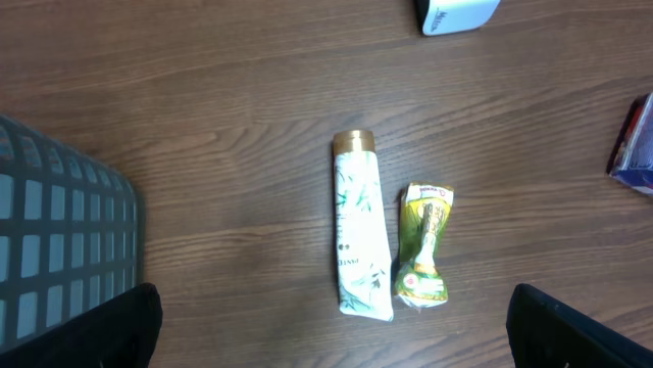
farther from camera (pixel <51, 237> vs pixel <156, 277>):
pixel <156, 277>
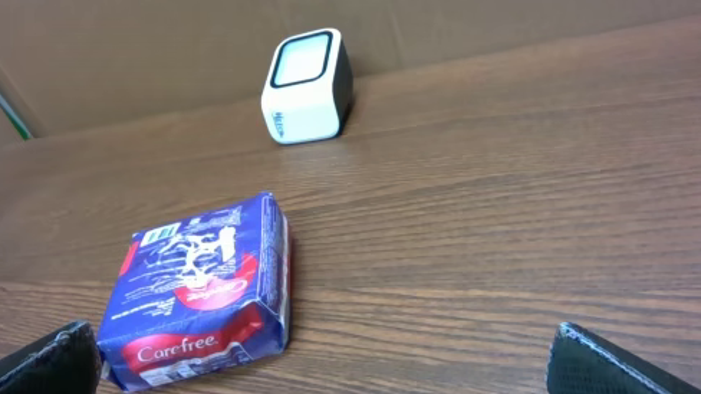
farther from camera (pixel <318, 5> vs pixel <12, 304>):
pixel <318, 5>
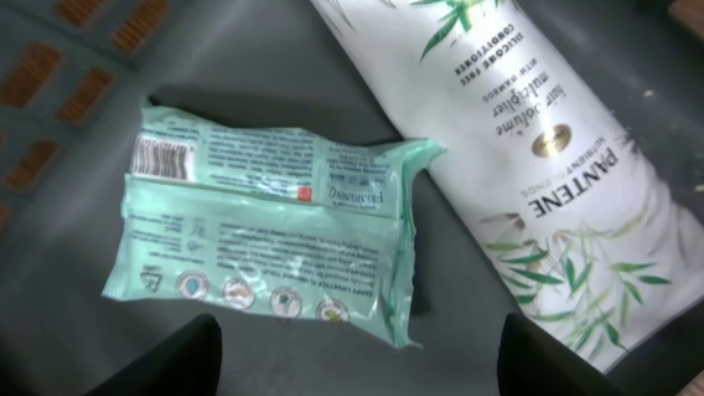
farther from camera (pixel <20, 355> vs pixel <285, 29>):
pixel <20, 355>
